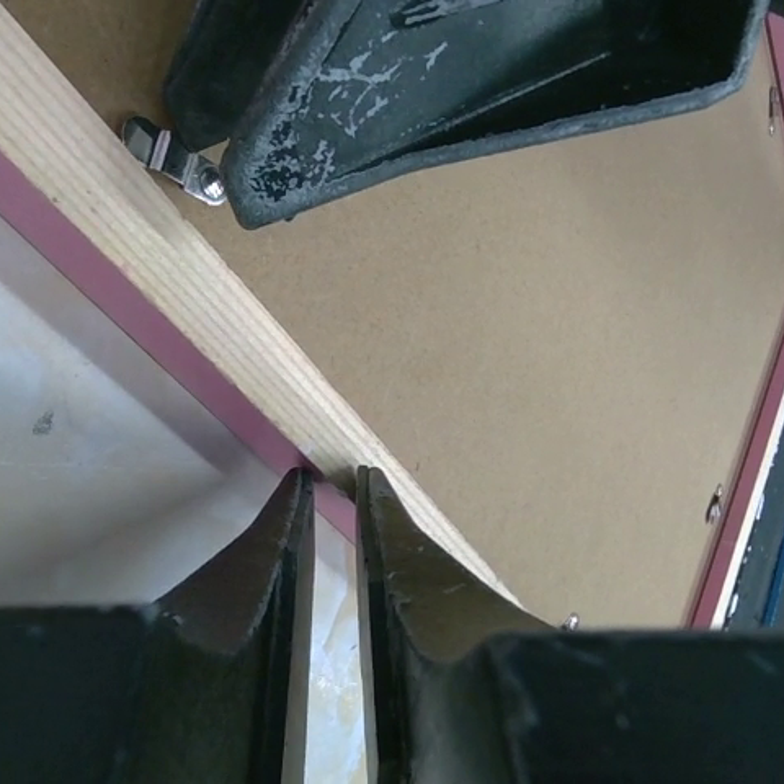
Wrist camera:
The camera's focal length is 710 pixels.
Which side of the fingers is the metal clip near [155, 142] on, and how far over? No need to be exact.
3 centimeters left.

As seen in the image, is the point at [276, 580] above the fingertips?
No.

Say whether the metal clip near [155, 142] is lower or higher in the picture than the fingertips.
Higher.

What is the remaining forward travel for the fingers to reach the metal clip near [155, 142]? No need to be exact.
3 centimeters.

